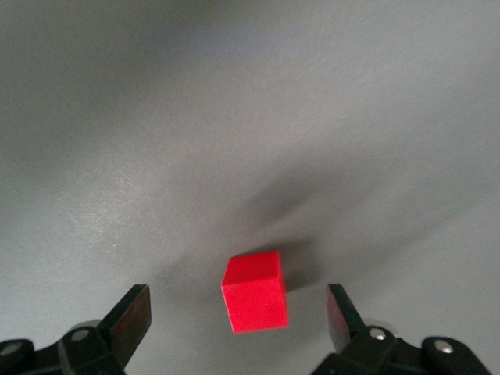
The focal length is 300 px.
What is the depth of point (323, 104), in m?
0.180
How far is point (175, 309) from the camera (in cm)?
22.3
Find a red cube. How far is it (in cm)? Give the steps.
Position in the image: (254, 291)
Edge pixels: (248, 255), (259, 329)
Size in the image = √((259 − 248)² + (329 − 255)²) = 75 px
True size ≈ 4.6 cm
Depth = focal length × true size / size in the image = 300 × 4.6 / 75 = 18.4 cm
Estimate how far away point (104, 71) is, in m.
0.184
